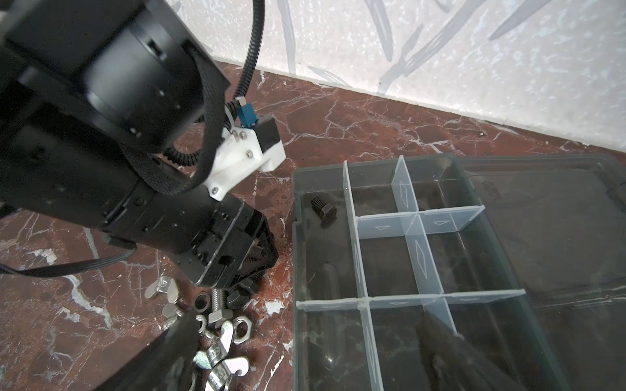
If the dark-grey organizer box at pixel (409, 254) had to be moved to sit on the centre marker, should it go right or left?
left

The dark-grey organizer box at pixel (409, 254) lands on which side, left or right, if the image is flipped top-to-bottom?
right

